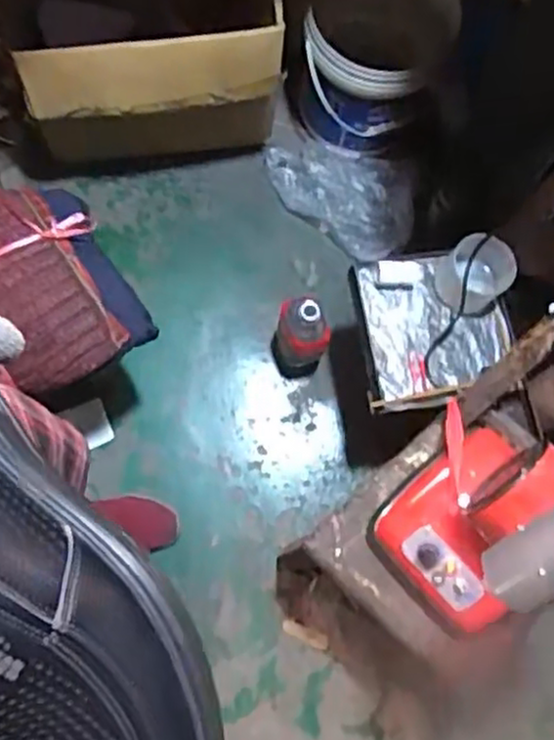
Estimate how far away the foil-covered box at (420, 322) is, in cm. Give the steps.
Endpoints: (413, 256), (439, 407)
True span ≈ 22.9 cm
Span in the image = √((439 - 413)² + (407 - 256)²) = 153 px
Focal length ≈ 710 px
Depth = focal length × true span / span in the image = 710 × 22.9 / 153 = 106.3 cm
